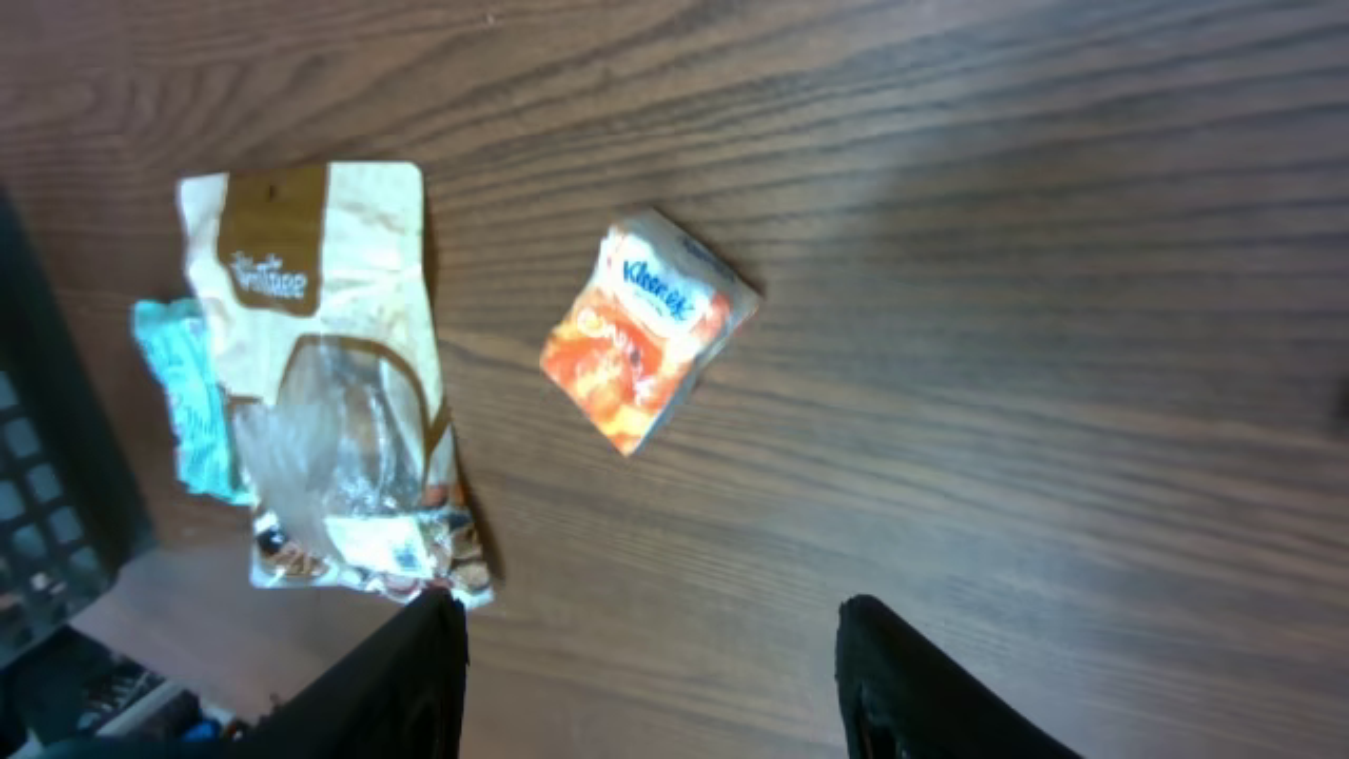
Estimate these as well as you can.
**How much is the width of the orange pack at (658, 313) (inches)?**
~1.9 inches

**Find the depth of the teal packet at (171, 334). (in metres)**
~0.387 metres

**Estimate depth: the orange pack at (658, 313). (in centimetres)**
~22.2 centimetres

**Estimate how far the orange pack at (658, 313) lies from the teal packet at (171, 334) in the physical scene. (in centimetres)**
~32.5 centimetres

